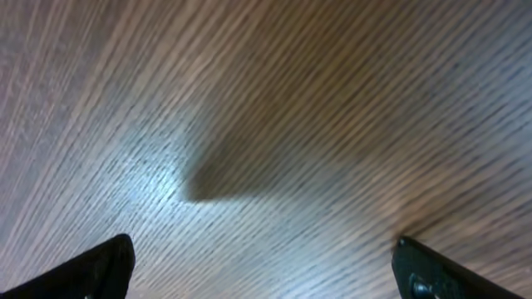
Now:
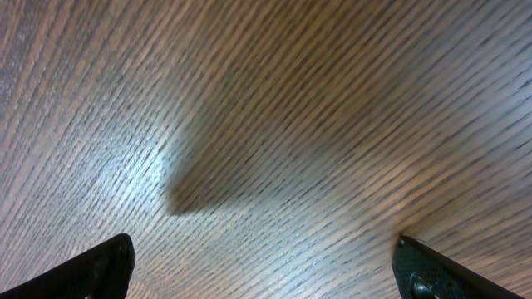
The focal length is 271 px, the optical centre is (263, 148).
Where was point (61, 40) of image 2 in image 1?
[93, 109]
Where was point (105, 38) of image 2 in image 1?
[127, 110]
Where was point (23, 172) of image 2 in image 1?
[56, 209]
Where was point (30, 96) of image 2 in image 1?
[66, 150]
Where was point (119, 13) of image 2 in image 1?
[139, 92]
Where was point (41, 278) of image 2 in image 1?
on the gripper
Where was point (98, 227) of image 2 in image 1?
hidden
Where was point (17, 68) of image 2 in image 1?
[57, 128]
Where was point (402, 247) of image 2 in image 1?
on the gripper
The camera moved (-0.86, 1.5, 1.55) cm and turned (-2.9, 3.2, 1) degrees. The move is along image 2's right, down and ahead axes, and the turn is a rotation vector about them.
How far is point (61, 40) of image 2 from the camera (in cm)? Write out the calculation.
Match in image 1: (93, 109)
Lens distortion: small
With the camera's turn undone = (93, 109) rotated by (2.9, -3.2, -1) degrees = (69, 96)
Shift in y = 96 − 40 = 56 px
Pixels from centre = 96 − 148 = -52 px
Depth = (focal length × move down − pixels from centre × move ahead) ÷ shift = (271 × 1.5 − (-52) × 1.55) ÷ 56 = (406.5 − (-80.6)) ÷ 56 = 487.1 ÷ 56 = 8.7 cm
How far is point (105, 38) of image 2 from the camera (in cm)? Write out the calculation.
Match in image 1: (127, 110)
Lens distortion: small
With the camera's turn undone = (127, 110) rotated by (2.9, -3.2, -1) degrees = (105, 97)
Shift in y = 97 − 38 = 59 px
Pixels from centre = 97 − 148 = -51 px
Depth = (focal length × move down − pixels from centre × move ahead) ÷ shift = (271 × 1.5 − (-51) × 1.55) ÷ 59 = (406.5 − (-79.05)) ÷ 59 = 485.55 ÷ 59 = 8.2 cm
